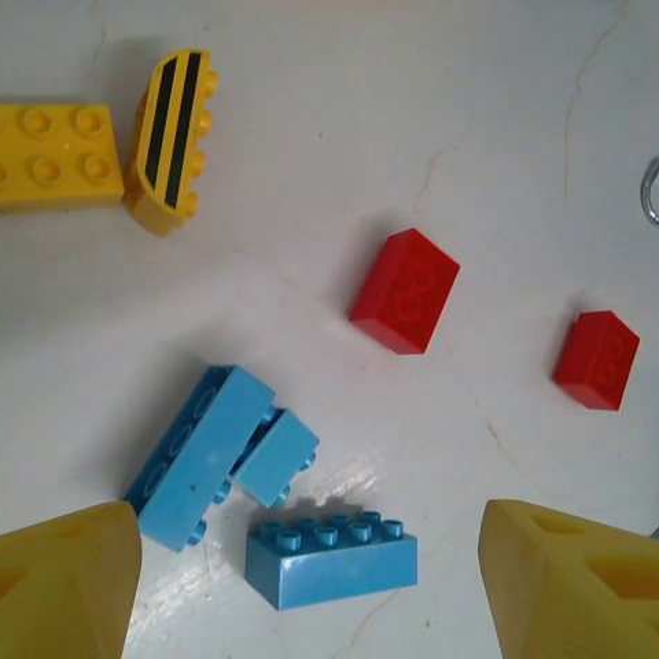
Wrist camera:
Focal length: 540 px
If the yellow brick @ <32, 157> tows the light blue brick @ <279, 452> behind it, which way is the pair heading in the image, right or left?
left

Where, left or right, would the yellow brick @ <32, 157> be in a left-right mirrored copy of the picture?
right

